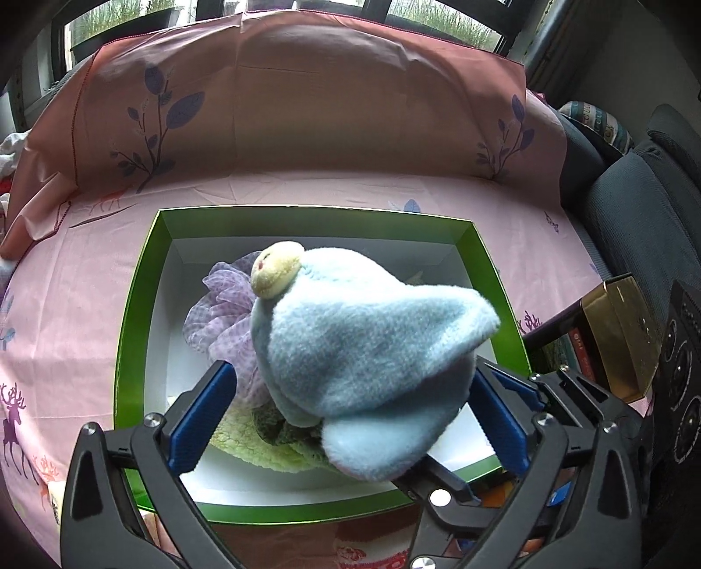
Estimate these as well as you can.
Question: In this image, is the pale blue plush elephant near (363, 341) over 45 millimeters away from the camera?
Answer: yes

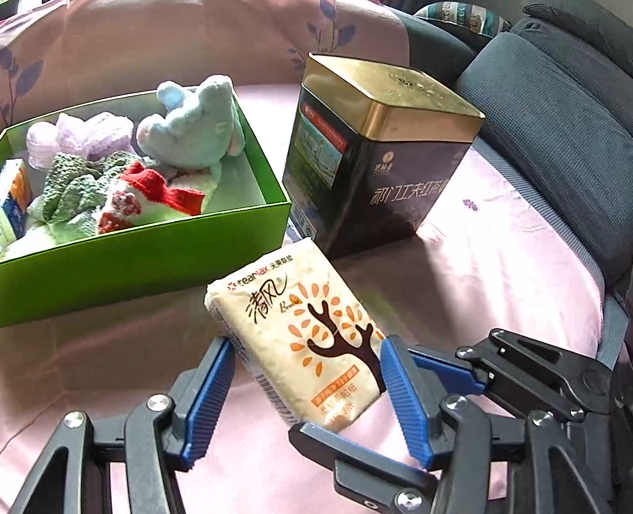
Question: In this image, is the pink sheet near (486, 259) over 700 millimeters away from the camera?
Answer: no

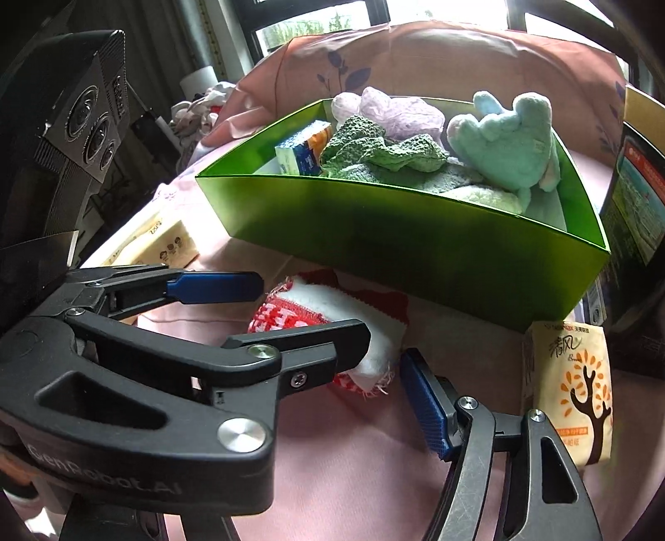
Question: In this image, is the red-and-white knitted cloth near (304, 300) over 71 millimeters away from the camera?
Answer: yes

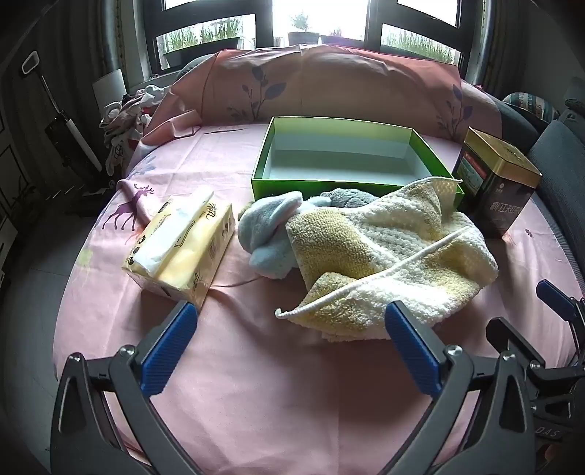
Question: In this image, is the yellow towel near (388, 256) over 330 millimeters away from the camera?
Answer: no

